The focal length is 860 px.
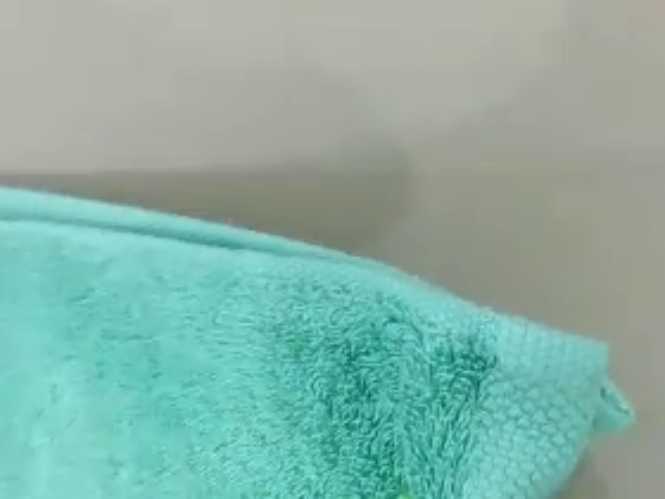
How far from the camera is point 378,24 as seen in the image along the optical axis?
7.13 inches

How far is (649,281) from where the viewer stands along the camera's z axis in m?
0.185

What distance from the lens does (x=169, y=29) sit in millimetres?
187

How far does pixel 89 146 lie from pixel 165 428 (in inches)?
2.63

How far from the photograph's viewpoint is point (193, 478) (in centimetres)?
18.6

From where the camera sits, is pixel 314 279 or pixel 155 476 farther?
pixel 155 476

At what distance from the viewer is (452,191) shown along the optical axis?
18.7 cm

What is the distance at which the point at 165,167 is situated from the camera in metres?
0.194

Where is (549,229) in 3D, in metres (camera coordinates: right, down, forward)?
(0.048, -0.005, 0.186)

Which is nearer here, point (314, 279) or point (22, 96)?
point (314, 279)

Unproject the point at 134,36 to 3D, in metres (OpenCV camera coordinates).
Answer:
(-0.045, -0.048, 0.189)

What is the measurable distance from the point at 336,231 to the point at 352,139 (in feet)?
0.069

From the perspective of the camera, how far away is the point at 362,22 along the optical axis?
18.1 centimetres

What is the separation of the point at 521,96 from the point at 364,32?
0.119 feet

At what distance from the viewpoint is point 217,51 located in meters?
0.187

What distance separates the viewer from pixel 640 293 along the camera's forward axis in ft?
0.611

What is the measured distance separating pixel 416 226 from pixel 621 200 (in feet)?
0.149

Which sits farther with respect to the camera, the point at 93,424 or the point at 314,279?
the point at 93,424

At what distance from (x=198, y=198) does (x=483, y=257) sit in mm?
65

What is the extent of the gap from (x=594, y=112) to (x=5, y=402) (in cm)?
15.1

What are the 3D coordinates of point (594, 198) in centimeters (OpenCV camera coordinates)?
(5.7, -1.2, 18.3)
